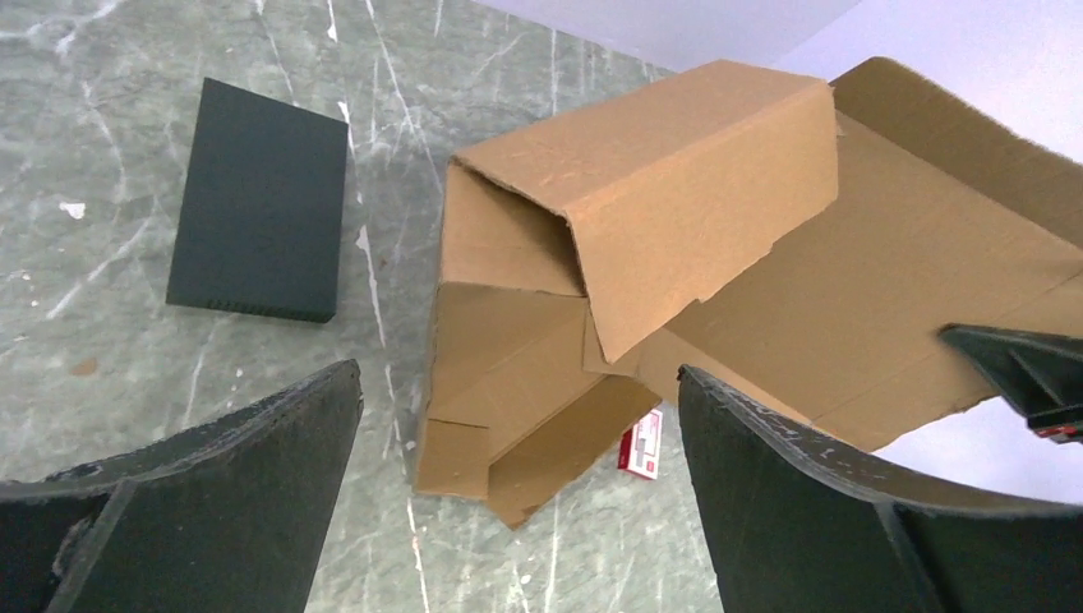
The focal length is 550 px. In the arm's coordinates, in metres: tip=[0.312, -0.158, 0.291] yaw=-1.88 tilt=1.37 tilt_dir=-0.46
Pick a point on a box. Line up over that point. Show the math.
Box: pixel (618, 204)
Going straight down, the gripper lands at: (277, 478)
Gap right in the image ~ 0.039 m
Gap up in the image ~ 0.070 m
Image right, in the arm's axes = (cos(yaw), sin(yaw)) = (cos(-1.88), sin(-1.88)) = (-0.304, -0.953)
Image up, in the arm's axes = (-sin(yaw), cos(yaw)) = (0.953, -0.304)
Move = gap right * image right + gap up * image up = 0.039 * (-0.304, -0.953) + 0.070 * (0.953, -0.304) = (0.055, -0.058) m
Target = tip + move = (0.312, -0.158) + (0.055, -0.058) = (0.367, -0.216) m
Length of the move = sqrt(0.055**2 + (-0.058)**2) = 0.080 m
Lined up before the move (within 0.02 m)? 0.080 >= 0.02, so no
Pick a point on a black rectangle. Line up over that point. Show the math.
Black rectangle: pixel (261, 210)
Going straight down, the gripper lands at: (277, 478)
Gap right in the image ~ -0.051 m
Gap up in the image ~ 0.167 m
Image right, in the arm's axes = (cos(yaw), sin(yaw)) = (cos(-1.88), sin(-1.88)) = (-0.304, -0.953)
Image up, in the arm's axes = (-sin(yaw), cos(yaw)) = (0.953, -0.304)
Move = gap right * image right + gap up * image up = -0.051 * (-0.304, -0.953) + 0.167 * (0.953, -0.304) = (0.175, -0.002) m
Target = tip + move = (0.312, -0.158) + (0.175, -0.002) = (0.487, -0.160) m
Length of the move = sqrt(0.175**2 + (-0.002)**2) = 0.175 m
Lined up before the move (within 0.02 m)? 0.175 >= 0.02, so no
